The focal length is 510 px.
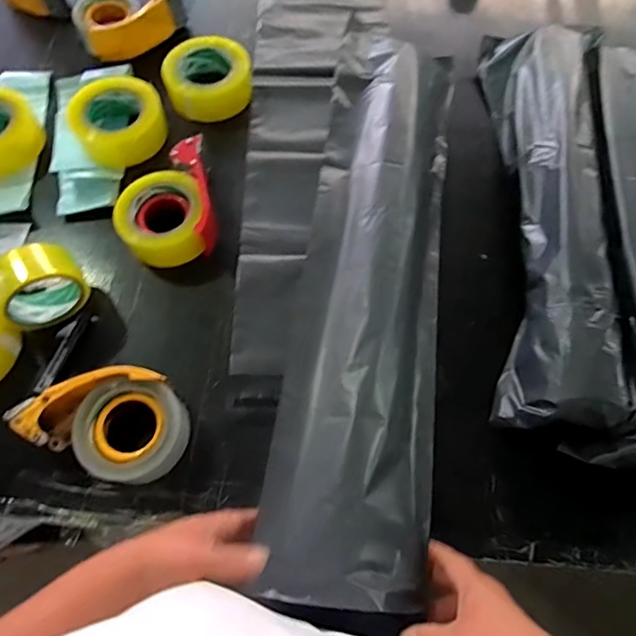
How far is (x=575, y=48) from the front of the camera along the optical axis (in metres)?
0.743

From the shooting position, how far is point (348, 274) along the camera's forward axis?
0.592m

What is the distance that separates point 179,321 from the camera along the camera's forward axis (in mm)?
644

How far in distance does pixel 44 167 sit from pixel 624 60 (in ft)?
2.788

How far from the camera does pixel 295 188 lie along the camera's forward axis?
73.6 centimetres

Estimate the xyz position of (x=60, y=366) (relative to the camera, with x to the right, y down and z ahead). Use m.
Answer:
(-0.303, 0.058, 0.605)

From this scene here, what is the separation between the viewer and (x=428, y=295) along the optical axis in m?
0.622

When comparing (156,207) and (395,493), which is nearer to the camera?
(395,493)

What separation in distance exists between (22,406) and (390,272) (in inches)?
16.50

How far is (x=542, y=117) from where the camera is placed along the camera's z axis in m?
0.704

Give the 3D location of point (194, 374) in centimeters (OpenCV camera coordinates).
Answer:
(-14.7, 6.7, 61.0)

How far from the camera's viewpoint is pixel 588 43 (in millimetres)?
773

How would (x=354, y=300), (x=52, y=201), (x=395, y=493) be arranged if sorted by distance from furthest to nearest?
(x=52, y=201), (x=354, y=300), (x=395, y=493)

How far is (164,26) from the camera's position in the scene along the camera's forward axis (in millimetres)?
837

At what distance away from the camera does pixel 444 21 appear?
2.826 ft

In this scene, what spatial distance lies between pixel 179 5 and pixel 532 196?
2.129 ft

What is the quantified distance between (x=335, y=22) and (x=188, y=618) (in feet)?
2.960

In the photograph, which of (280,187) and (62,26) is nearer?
(280,187)

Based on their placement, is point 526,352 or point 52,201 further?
point 52,201

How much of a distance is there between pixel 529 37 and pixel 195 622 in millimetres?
873

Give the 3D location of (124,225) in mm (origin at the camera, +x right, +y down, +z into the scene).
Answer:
(-247, -118, 655)

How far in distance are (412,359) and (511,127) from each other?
410 mm

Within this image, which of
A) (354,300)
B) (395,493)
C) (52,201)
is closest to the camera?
(395,493)
